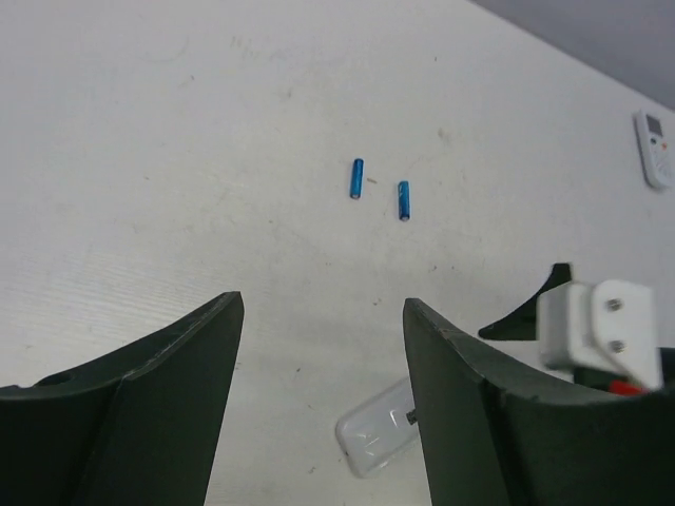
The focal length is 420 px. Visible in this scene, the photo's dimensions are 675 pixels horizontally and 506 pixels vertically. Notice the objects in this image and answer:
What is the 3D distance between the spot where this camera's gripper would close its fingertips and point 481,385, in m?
0.082

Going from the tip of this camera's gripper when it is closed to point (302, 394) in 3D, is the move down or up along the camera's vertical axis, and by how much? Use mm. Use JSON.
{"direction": "down", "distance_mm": 97}

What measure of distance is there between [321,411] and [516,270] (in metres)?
0.285

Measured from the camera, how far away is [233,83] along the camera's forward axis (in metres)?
0.405

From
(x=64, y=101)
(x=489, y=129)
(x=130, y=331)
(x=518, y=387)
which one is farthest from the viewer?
(x=489, y=129)

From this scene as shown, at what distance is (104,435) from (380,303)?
34.5 cm

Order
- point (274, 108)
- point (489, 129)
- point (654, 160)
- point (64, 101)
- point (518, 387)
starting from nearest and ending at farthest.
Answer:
point (518, 387) < point (64, 101) < point (274, 108) < point (489, 129) < point (654, 160)

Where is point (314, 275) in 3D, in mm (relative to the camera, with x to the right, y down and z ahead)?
(-19, 16, 381)

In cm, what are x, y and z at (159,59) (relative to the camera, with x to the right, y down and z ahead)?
(-16.3, -18.5, 38.2)

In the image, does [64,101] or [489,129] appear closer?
[64,101]

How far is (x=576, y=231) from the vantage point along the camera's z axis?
0.546m

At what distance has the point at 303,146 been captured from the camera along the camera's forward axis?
16.39 inches

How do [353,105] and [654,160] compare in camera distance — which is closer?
[353,105]

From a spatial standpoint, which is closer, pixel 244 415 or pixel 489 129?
pixel 244 415

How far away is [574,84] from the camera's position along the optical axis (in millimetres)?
648

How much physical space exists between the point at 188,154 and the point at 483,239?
0.328m

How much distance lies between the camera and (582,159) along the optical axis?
1.963 ft

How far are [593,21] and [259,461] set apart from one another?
774mm

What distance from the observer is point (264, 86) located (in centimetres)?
41.8

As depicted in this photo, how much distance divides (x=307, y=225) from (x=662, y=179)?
60.0cm

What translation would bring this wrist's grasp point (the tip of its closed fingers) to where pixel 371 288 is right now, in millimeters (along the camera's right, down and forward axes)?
(40, 12, 251)

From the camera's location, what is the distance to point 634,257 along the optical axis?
1.904 feet

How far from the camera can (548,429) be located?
4.8cm

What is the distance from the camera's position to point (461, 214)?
473mm

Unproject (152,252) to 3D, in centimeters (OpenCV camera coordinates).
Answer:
(-14.7, -0.4, 33.1)

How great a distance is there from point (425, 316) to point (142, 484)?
0.262 feet

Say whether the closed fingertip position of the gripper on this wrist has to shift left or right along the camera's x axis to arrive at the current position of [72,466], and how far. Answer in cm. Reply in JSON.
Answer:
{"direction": "left", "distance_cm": 3.3}
